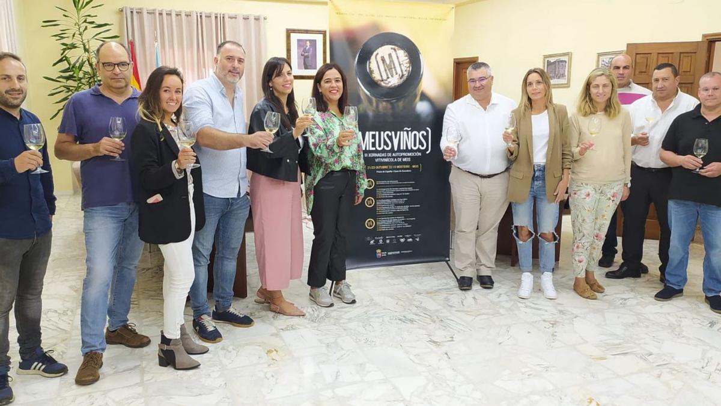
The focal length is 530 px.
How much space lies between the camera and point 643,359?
2.78m

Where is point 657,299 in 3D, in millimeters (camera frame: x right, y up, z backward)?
(2037, -663, -3646)

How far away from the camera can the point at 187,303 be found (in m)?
3.60

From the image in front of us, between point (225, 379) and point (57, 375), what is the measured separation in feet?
2.63

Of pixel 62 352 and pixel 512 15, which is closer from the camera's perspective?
pixel 62 352

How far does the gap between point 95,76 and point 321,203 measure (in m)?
5.03

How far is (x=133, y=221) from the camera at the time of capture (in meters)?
2.60

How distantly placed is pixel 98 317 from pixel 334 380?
1168 mm

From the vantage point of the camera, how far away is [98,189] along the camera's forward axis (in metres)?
2.42

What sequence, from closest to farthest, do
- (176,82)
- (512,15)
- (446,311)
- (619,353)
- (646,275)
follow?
(176,82)
(619,353)
(446,311)
(646,275)
(512,15)

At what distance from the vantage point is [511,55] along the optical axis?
795 centimetres

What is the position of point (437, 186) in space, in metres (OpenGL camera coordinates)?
(0.58, 0.12, -4.01)

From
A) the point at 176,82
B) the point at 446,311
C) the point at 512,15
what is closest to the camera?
the point at 176,82

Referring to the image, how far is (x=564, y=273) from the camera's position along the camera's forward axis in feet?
14.0

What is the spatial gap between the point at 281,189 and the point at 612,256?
297cm

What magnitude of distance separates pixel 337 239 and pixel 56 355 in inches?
66.8

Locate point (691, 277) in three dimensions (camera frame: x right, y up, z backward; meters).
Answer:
(2.59, -0.58, -4.16)

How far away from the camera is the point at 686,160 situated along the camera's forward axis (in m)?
3.38

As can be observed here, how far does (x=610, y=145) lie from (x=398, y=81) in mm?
1483

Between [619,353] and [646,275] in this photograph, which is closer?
[619,353]

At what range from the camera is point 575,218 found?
12.1 feet

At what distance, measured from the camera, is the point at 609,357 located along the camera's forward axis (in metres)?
2.80

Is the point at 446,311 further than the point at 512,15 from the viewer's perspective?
No
